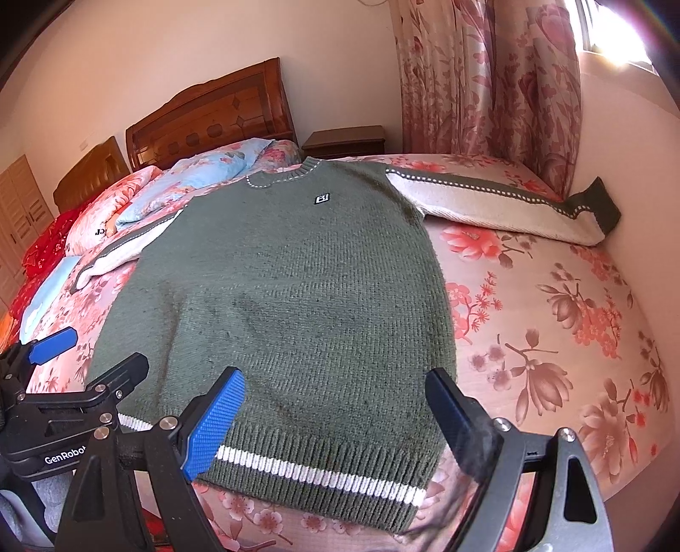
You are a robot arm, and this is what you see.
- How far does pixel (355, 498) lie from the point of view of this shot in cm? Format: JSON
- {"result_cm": 12.2}
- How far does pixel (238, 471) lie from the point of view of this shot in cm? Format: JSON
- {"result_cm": 14.2}
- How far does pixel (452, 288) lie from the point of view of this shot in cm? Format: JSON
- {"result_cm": 22.5}
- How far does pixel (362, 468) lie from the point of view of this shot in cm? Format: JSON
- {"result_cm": 13.5}
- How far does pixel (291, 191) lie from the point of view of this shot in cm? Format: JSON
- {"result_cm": 38.4}
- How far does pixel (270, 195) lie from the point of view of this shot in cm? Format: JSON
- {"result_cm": 39.2}
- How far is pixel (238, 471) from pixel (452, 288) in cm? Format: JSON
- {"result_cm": 23.3}
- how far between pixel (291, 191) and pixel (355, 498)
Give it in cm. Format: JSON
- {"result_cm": 39.5}
